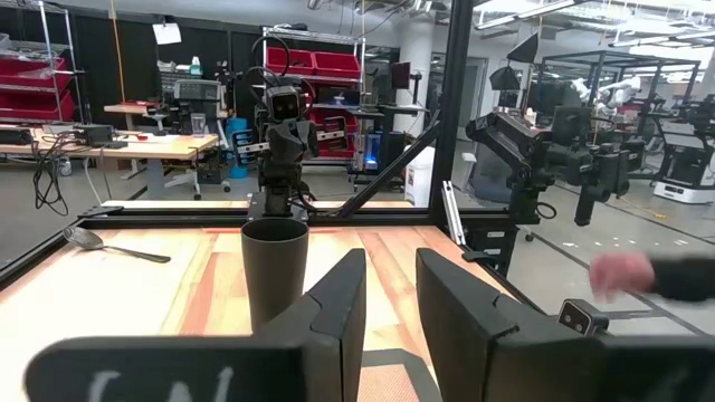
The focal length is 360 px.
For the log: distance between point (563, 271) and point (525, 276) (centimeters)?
35.8
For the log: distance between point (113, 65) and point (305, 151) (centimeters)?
484.3
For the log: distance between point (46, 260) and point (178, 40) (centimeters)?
441.8
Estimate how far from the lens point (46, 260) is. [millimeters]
566
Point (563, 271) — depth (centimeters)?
270.2
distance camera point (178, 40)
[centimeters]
416.2
